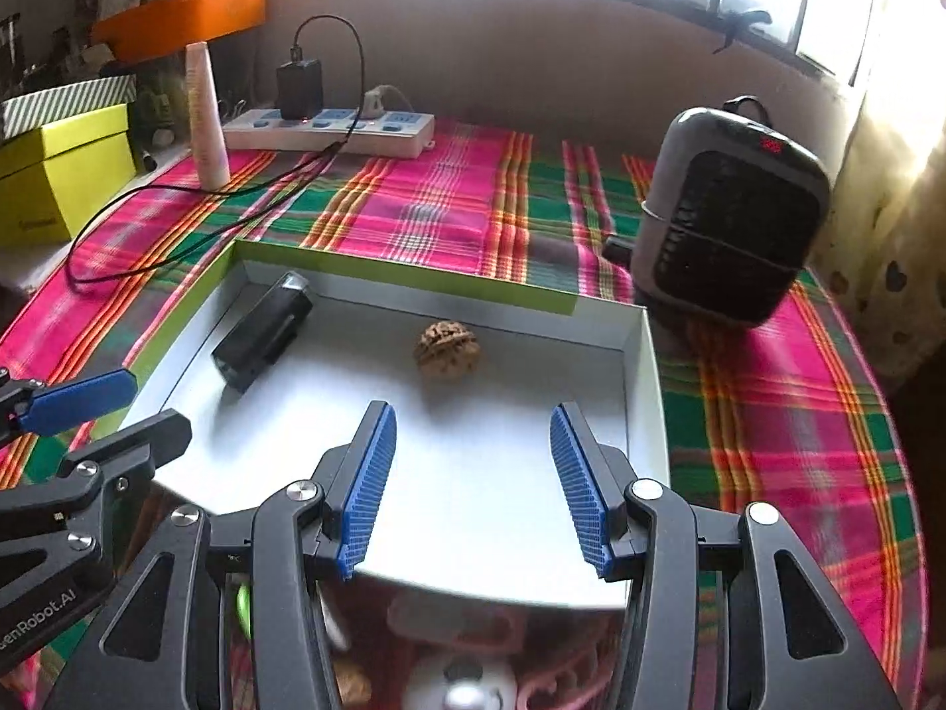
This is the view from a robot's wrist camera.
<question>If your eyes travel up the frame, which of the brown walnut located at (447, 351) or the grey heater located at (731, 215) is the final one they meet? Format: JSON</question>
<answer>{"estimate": "the grey heater"}</answer>
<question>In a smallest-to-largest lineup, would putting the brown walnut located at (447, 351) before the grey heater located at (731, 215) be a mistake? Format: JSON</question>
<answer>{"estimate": "no"}</answer>
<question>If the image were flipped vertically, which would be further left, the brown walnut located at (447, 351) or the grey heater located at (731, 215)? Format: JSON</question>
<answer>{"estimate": "the brown walnut"}</answer>
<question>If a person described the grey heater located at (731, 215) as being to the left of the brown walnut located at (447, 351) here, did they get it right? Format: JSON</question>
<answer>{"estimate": "no"}</answer>
